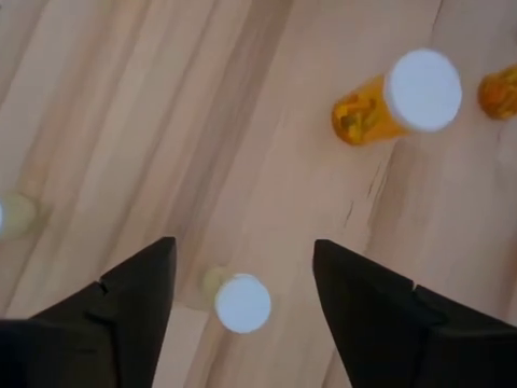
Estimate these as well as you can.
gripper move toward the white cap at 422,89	10 cm right, 5 cm up, 10 cm forward.
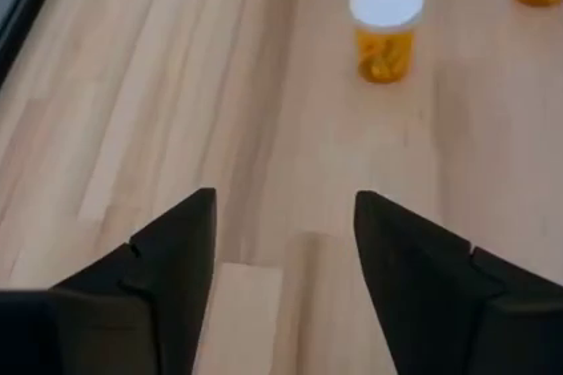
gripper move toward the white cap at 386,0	7 cm right, 5 cm up, 19 cm forward.
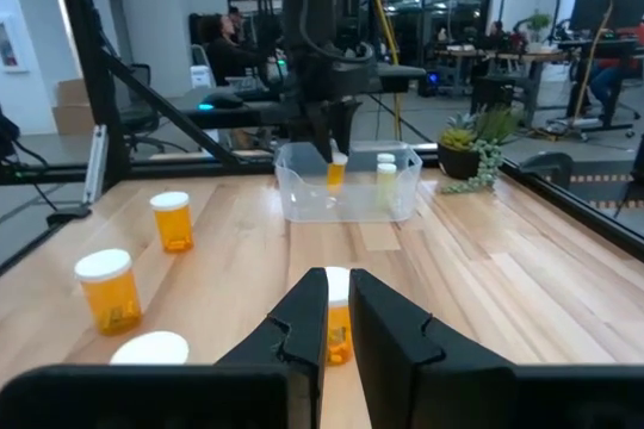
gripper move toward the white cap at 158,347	10 cm left, 10 cm down, 9 cm forward.
